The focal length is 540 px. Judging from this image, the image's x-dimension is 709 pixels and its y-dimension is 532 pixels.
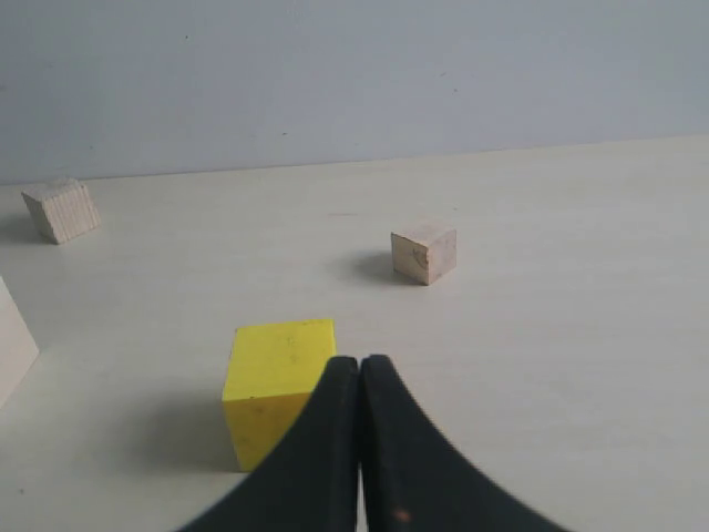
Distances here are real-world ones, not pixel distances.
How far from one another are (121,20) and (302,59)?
20.6 cm

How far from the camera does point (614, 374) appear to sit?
0.359m

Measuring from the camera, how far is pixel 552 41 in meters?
0.607

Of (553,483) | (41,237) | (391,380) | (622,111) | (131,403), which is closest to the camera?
(391,380)

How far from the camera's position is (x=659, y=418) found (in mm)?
327

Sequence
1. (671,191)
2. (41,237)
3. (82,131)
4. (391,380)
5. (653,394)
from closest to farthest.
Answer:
(391,380)
(653,394)
(671,191)
(41,237)
(82,131)

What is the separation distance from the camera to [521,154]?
664mm

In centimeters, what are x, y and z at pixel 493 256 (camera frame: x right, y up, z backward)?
(12.5, -1.0, -48.5)

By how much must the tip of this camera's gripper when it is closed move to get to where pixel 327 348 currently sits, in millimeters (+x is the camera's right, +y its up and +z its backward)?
(-16, -26, -194)

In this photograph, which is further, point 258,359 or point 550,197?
point 550,197

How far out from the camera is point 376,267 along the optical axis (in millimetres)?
487

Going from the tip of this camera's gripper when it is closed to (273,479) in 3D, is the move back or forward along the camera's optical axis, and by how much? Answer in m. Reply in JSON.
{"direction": "back", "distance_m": 0.049}

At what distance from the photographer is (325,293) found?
18.19 inches

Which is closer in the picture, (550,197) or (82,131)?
(550,197)

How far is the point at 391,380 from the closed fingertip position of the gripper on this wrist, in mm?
21

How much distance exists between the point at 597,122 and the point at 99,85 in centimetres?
59.5

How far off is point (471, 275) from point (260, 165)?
34.9 centimetres

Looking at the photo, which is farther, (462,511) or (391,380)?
(391,380)

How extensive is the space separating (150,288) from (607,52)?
1.773 ft

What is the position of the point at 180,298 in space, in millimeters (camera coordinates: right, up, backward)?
(-149, -46, -474)

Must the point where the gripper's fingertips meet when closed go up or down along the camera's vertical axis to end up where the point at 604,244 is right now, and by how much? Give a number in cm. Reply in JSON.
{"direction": "up", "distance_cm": 3.5}

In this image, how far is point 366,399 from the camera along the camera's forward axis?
97 mm

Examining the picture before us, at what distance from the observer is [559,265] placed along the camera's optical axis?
1.527 feet

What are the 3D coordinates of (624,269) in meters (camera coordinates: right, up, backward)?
(0.223, -0.020, -0.452)

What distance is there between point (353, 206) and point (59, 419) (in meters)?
0.336

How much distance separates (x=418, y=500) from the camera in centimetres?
6.6

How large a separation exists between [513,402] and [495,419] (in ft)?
0.060
